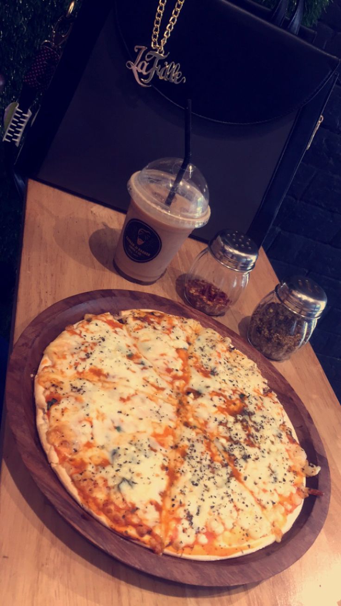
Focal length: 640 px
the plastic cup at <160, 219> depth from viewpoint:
71 cm
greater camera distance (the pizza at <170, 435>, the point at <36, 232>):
The point at <36, 232>
